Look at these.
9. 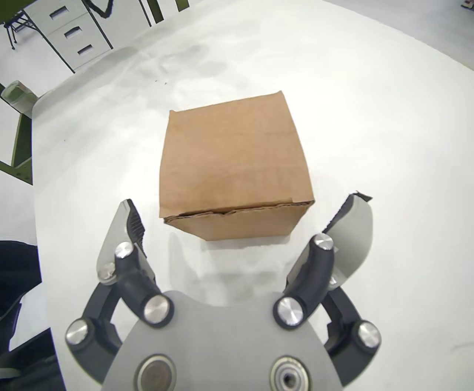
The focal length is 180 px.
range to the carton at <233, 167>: 9.6cm
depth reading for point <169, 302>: 6.1cm
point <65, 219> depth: 22.2cm
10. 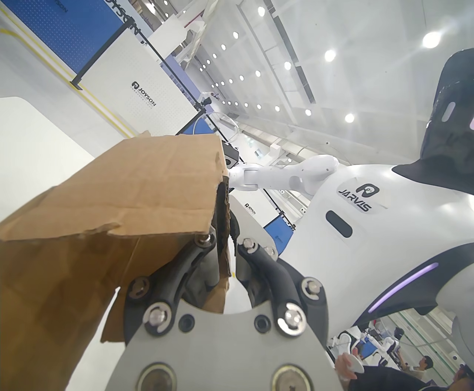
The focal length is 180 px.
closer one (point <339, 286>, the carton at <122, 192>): the carton at <122, 192>
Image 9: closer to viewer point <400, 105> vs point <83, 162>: point <400, 105>
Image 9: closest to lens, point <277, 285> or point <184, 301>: point <184, 301>
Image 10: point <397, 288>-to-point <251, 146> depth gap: 672.5cm
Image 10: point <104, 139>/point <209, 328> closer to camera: point <209, 328>
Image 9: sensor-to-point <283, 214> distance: 9.6cm
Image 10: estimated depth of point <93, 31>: 197.8cm
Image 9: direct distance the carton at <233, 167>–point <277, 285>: 11.7cm
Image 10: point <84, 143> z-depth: 169.3cm
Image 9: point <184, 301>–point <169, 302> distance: 0.5cm
